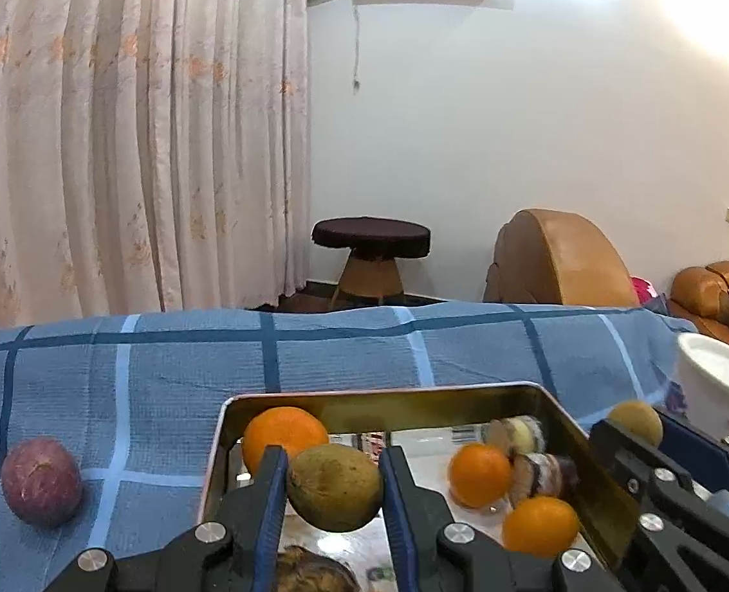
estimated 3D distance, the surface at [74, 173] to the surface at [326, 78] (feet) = 5.9
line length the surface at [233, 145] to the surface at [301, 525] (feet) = 6.1
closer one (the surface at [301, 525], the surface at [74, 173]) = surface at [301, 525]
